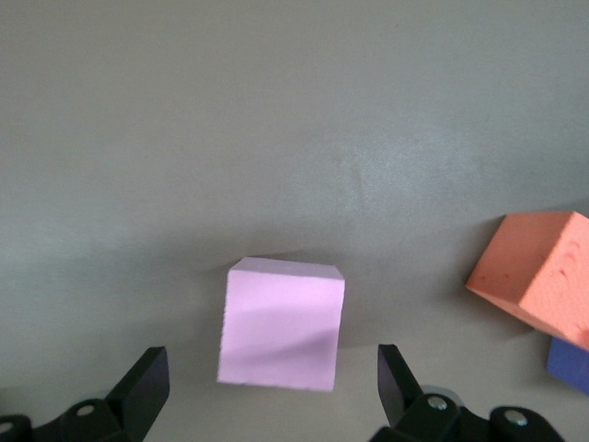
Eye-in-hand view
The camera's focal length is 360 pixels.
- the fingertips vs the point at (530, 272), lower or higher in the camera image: lower
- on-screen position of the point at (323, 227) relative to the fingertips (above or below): above
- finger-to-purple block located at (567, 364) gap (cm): 20.1
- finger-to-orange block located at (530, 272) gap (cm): 14.8
